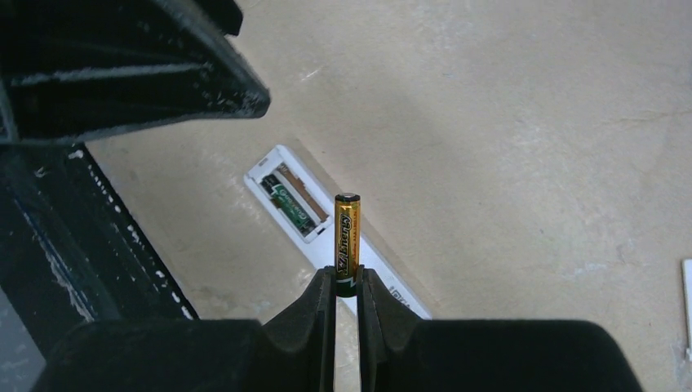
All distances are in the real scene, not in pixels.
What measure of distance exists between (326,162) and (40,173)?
22.0 centimetres

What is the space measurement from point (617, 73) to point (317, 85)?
19.0 cm

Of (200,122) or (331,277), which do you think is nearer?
(331,277)

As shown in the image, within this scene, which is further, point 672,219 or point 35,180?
point 35,180

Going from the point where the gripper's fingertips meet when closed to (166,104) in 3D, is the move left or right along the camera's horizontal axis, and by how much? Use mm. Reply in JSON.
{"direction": "left", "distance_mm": 62}

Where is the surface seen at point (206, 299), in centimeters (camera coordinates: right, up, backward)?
(-10.5, -7.0, -25.2)

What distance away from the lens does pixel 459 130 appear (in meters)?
0.23

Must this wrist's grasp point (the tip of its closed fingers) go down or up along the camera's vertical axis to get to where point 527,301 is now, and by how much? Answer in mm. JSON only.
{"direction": "down", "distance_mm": 38}

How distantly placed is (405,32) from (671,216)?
0.20m

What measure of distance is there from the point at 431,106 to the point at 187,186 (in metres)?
0.18

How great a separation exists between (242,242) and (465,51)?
19.8 centimetres

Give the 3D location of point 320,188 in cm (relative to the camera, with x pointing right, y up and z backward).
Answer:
(-2.0, 0.8, -22.3)

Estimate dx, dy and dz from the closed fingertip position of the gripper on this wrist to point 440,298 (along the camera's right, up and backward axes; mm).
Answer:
(59, -38, -84)

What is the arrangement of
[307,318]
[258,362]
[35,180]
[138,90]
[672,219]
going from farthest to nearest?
[35,180]
[672,219]
[138,90]
[307,318]
[258,362]

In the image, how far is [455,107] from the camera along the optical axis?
0.23 metres

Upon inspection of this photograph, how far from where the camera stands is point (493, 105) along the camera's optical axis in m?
0.23

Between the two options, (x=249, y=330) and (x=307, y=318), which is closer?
(x=249, y=330)

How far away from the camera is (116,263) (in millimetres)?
258

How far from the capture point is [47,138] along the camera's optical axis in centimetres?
10.1

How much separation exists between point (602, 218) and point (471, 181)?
0.08 metres

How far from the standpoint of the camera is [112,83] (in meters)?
0.10

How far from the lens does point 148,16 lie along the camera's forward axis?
93 millimetres

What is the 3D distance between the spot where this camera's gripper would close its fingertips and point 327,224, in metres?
0.07

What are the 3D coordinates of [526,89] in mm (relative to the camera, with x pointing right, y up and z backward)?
(111, 71, -225)

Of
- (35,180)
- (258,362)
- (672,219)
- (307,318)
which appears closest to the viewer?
(258,362)

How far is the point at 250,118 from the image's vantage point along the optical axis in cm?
14.2

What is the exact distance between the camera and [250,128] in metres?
0.25
